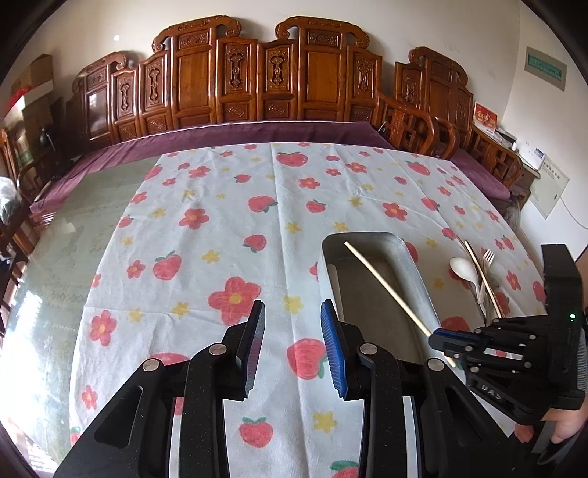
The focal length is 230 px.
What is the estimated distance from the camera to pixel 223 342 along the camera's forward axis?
0.284 ft

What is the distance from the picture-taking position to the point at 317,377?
219 mm

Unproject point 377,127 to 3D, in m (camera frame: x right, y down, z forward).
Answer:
(0.466, -0.681, 1.066)

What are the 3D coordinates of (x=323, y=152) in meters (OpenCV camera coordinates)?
(0.079, -0.259, 0.559)

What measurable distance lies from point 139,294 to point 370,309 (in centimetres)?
32.1

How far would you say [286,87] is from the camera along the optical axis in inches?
38.07

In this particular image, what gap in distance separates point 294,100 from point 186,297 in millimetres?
1144

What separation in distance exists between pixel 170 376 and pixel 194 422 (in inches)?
1.18

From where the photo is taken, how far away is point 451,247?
0.362m

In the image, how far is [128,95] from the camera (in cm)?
81.6

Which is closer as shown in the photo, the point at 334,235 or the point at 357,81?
the point at 334,235

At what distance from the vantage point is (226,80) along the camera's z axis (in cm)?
90.3

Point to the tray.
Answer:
(381, 275)

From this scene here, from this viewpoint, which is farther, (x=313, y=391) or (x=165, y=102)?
(x=165, y=102)

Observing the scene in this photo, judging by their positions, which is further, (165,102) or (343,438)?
(165,102)

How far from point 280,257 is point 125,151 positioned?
1120 millimetres

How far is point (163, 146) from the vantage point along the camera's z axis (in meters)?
0.837

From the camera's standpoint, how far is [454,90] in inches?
36.91
